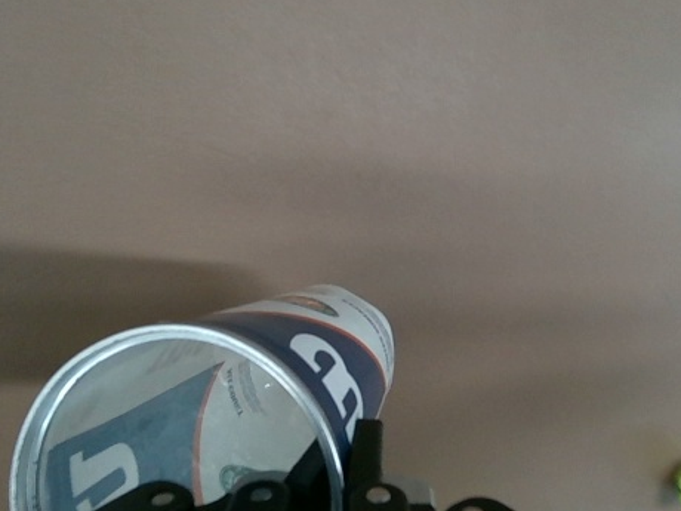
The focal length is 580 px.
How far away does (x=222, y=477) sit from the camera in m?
0.21

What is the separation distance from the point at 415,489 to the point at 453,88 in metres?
0.33

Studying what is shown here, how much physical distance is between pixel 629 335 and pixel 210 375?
1.656ft

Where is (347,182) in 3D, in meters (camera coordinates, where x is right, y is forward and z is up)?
(0.005, 0.397, 0.050)

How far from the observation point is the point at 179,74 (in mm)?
335

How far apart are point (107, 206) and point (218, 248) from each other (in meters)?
0.07

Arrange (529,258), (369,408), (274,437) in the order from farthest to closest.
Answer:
(529,258) → (274,437) → (369,408)

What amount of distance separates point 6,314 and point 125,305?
61mm

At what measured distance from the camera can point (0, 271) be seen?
32.3 cm

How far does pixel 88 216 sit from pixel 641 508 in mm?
704

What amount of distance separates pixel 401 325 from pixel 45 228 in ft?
0.83

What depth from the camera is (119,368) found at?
18.1 cm

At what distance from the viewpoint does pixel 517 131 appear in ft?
1.47

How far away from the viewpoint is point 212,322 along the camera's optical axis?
0.502 ft

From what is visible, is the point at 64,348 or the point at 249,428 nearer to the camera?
the point at 249,428

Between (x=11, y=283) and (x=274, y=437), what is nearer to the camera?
(x=274, y=437)

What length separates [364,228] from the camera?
0.41 m

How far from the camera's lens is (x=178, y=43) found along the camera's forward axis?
1.085ft

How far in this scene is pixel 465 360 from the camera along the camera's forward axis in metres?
0.49

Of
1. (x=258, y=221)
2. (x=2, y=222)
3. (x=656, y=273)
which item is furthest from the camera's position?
(x=656, y=273)

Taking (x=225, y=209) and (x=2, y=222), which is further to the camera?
(x=225, y=209)

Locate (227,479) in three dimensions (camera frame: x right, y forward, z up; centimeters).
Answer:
(-4.0, 20.9, -8.0)

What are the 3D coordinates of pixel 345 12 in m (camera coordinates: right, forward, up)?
(0.004, 0.365, 0.154)
